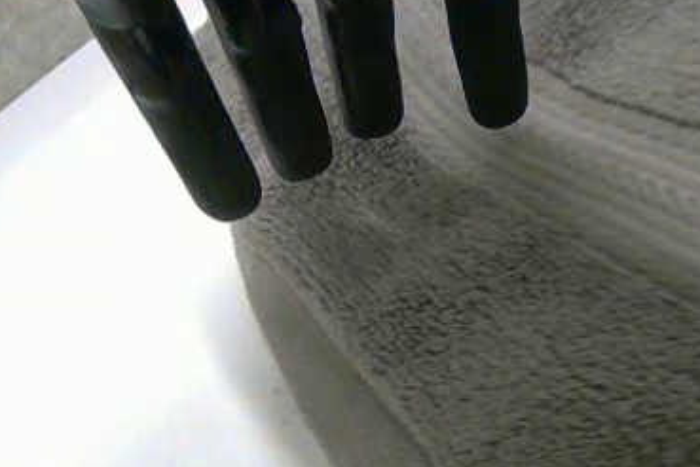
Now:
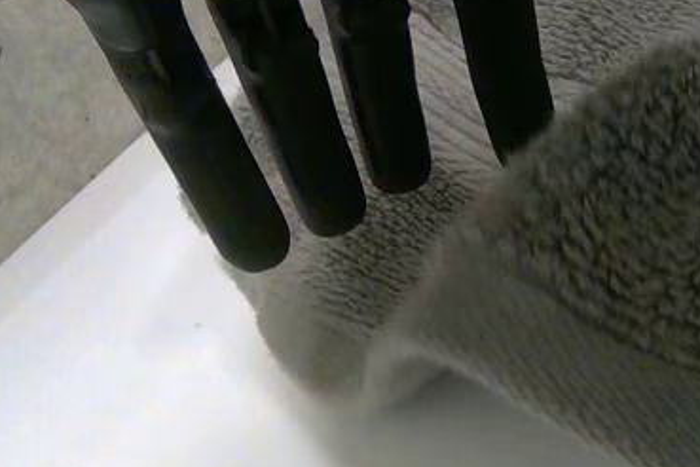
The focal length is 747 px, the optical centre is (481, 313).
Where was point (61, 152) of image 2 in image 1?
[30, 29]
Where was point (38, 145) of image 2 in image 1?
[6, 19]
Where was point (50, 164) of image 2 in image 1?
[17, 40]
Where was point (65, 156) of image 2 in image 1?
[34, 34]
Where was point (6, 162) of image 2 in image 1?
out of view
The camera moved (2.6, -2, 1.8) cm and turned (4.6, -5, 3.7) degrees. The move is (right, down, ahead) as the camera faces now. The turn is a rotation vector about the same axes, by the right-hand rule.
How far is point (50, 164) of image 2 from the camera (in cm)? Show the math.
Match in image 1: (17, 40)
Lens distortion: small
With the camera's turn undone = (17, 40) rotated by (-4.6, 5, -3.7) degrees = (99, 143)
Parallax in x = 99 - 50 = 49 px
Pixels from centre = 99 - 481 = -382 px
Depth = (focal length * move right - pixels from centre * move ahead) / parallax = (747 * 2.6 - (-382) * 1.8) / 49 = (1942.2 - (-687.6)) / 49 = 2629.8 / 49 = 53.7 cm
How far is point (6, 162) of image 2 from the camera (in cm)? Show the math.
Match in image 1: out of view, so can't triangulate
Depth ≈ 53.2 cm
